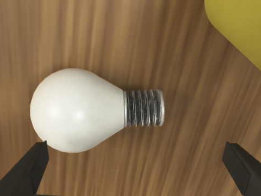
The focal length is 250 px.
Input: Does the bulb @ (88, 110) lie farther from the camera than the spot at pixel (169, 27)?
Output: no
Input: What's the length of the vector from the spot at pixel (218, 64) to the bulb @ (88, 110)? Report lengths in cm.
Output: 10.8
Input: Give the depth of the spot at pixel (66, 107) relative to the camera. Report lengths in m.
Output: 0.138
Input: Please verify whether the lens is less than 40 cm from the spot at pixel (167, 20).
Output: yes
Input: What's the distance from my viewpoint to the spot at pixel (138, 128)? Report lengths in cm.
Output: 21.1
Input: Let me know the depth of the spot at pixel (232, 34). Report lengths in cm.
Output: 12.6
